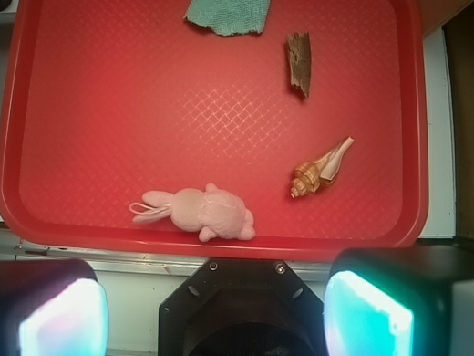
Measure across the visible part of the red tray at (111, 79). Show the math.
True size: about 41.9 cm
Opposite edges: (5, 91), (425, 114)
Apparent size = sqrt((425 - 5)^2 + (114 - 91)^2) = 421 px
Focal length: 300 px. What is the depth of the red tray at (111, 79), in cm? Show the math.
Depth = focal length * true size / apparent size = 300 * 41.9 / 421 = 29.9 cm
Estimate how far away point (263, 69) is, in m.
0.306
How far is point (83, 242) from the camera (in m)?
0.281
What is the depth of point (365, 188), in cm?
29.4
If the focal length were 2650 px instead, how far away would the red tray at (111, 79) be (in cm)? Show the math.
Depth = focal length * true size / apparent size = 2650 * 41.9 / 421 = 263.7 cm
